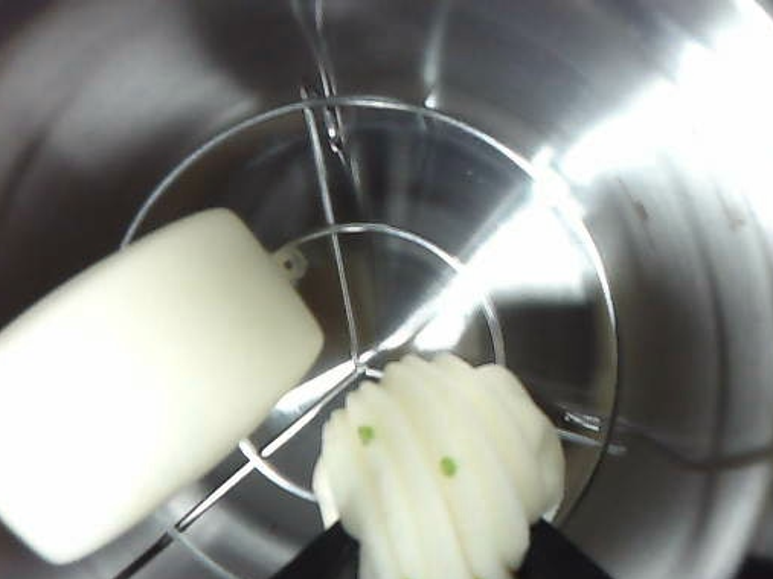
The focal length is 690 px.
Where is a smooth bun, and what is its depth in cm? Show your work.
Position in the image: (119, 396)
Edge pixels: (56, 290), (198, 479)
Apparent span = √((198 - 56)² + (479 - 290)²) = 236 px
Real span ≈ 3.5 cm
Depth = focal length · real span / apparent span = 690 · 3.5 / 236 = 10.2 cm
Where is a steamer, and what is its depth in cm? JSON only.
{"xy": [731, 305], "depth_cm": 14.4}
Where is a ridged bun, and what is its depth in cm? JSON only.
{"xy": [439, 517], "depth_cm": 10.7}
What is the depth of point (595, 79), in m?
0.138
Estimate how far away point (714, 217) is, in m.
0.139
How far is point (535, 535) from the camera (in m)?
0.108
